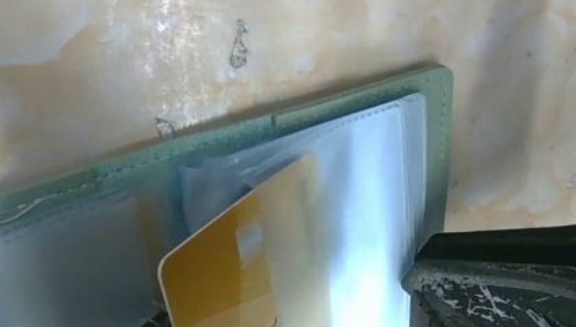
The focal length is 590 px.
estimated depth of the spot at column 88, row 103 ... 4.9 inches.
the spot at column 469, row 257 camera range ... 6.5 inches.
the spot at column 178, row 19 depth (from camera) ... 5.1 inches.
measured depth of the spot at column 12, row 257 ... 4.9 inches.
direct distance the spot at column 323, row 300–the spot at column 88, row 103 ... 3.2 inches.
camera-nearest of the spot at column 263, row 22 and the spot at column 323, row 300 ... The spot at column 263, row 22.
